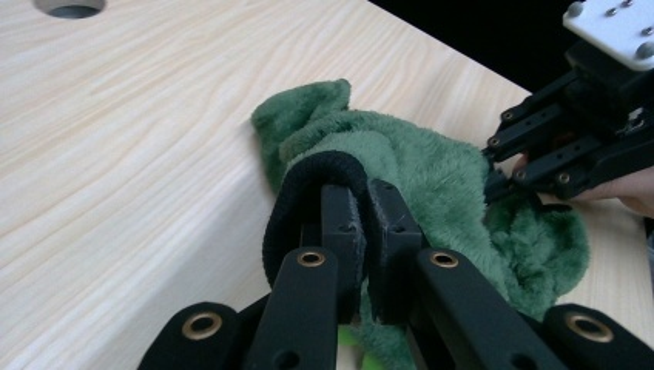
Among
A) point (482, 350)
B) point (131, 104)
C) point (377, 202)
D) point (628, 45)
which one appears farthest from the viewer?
point (131, 104)

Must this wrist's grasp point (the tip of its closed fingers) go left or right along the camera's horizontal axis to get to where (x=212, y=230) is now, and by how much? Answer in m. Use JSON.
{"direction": "left", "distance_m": 0.078}

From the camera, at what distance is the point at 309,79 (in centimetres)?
29.7

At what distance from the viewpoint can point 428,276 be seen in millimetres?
68

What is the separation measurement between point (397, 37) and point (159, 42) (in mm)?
244

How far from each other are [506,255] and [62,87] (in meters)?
0.322

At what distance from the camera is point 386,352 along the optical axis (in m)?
0.161

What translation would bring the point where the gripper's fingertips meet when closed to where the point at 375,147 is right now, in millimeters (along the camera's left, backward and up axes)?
(-12, -38, 25)

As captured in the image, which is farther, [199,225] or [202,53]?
[202,53]

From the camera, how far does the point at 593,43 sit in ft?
0.541

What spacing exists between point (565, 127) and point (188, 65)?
279 millimetres

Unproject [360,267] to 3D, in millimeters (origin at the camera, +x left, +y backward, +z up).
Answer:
(-8, -80, -20)

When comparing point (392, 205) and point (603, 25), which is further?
point (603, 25)

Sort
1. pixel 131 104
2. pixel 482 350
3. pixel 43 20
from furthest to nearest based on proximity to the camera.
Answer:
pixel 43 20 > pixel 131 104 > pixel 482 350

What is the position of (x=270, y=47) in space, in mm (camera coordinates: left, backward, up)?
(52, -308, 128)

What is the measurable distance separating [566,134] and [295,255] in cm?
22.9

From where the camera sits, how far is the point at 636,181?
21.9 centimetres

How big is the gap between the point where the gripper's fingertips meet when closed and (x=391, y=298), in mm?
40

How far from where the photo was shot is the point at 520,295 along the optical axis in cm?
21.2

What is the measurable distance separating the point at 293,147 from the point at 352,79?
0.149m

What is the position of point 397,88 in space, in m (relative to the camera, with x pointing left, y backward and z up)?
(-0.068, -0.323, 0.093)

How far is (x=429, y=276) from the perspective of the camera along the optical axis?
67mm

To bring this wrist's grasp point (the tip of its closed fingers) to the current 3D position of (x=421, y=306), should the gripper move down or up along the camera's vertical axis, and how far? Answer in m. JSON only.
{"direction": "down", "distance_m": 0.019}

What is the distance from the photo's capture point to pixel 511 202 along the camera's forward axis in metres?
0.242

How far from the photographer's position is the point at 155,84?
249 millimetres

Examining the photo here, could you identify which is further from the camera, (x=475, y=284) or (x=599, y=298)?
(x=599, y=298)
